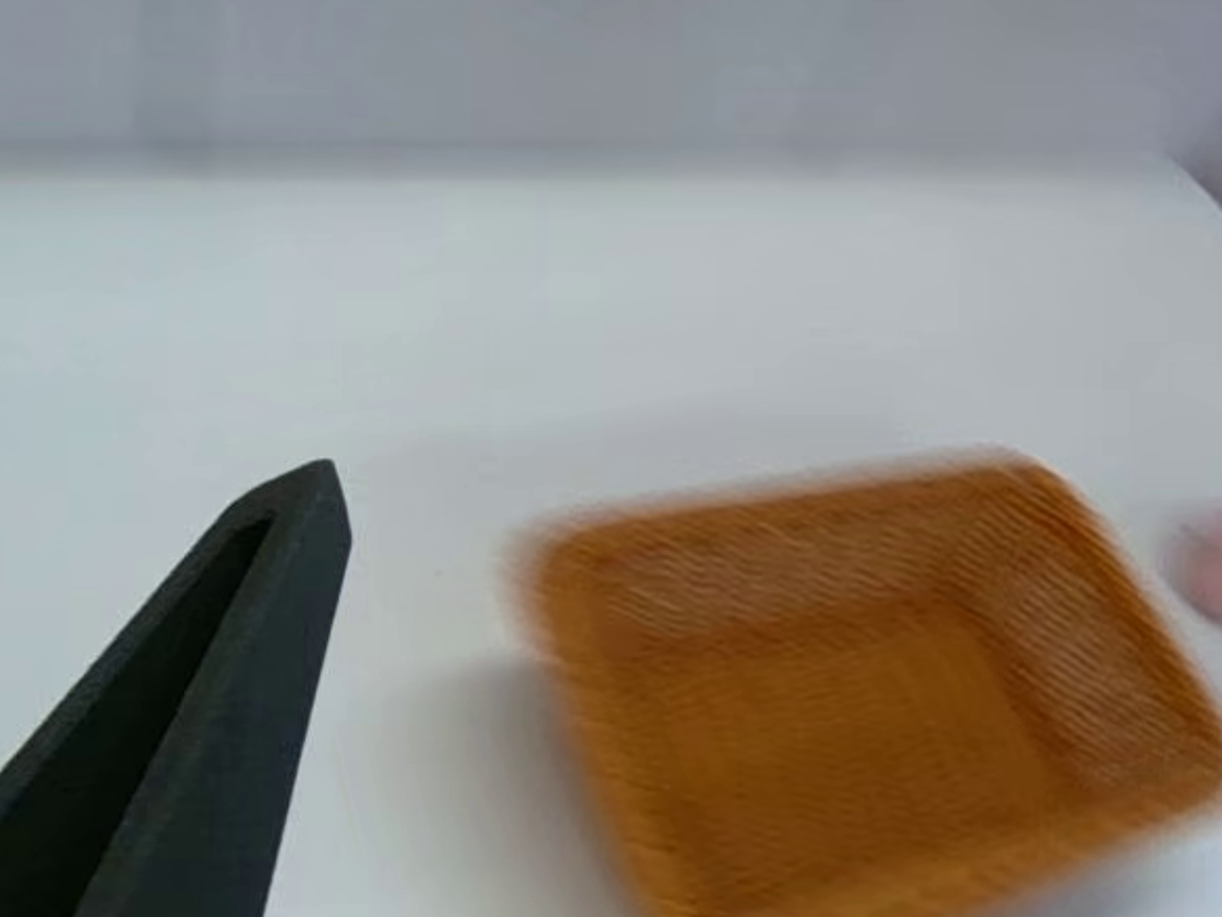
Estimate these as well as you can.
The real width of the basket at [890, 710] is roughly 18 cm.
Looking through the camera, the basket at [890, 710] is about 61 cm away.
